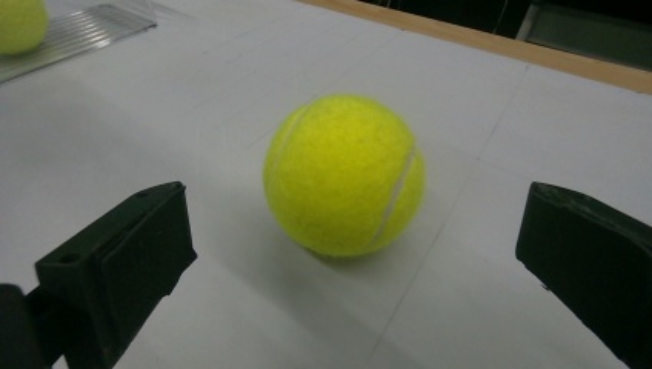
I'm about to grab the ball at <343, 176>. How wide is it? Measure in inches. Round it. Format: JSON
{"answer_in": 2}

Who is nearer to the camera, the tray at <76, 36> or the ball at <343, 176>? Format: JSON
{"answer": "ball"}

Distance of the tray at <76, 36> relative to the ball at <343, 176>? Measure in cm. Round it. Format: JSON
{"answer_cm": 33}

